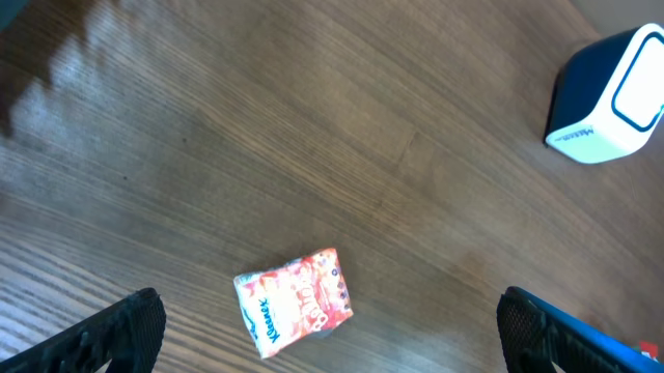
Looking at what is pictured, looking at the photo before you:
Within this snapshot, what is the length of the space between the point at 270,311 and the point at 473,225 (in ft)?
0.724

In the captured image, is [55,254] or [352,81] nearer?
[55,254]

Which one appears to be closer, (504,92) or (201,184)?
(201,184)

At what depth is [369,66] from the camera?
30.3cm

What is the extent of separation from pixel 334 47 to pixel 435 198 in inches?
6.54

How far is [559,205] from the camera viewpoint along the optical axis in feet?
1.277

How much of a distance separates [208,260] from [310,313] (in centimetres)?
8.2

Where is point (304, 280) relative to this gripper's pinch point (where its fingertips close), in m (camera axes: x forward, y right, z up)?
(0.133, -0.019, -0.029)

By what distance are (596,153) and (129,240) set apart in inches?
18.24

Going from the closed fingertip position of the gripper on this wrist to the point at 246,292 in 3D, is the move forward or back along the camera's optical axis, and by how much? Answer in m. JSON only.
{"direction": "forward", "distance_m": 0.124}

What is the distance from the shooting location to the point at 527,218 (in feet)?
1.204

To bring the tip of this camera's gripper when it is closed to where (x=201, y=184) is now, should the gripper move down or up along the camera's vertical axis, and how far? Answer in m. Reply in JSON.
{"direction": "up", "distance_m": 0.035}

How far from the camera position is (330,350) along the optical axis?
0.886 feet

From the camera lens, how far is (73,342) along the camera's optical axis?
6.5cm

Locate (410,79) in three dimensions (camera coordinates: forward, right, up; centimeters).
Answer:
(32.0, 7.2, 10.3)

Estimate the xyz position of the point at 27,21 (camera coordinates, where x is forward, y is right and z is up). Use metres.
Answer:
(0.209, -0.192, 0.104)

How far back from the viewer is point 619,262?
0.426 meters

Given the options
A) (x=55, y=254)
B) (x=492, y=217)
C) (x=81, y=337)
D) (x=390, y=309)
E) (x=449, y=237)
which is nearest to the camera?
(x=81, y=337)

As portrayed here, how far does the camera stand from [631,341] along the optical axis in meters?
0.423

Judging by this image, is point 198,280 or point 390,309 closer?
point 198,280

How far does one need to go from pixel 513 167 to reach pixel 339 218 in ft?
0.696

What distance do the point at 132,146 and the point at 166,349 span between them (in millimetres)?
140

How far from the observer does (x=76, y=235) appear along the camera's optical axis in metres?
0.211

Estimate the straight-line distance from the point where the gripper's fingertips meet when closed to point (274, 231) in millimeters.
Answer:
170

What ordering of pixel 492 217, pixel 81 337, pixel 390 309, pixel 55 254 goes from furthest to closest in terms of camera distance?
pixel 492 217, pixel 390 309, pixel 55 254, pixel 81 337

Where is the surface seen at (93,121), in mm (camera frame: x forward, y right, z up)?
(219, -158, 43)

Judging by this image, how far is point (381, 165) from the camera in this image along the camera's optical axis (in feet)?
0.986
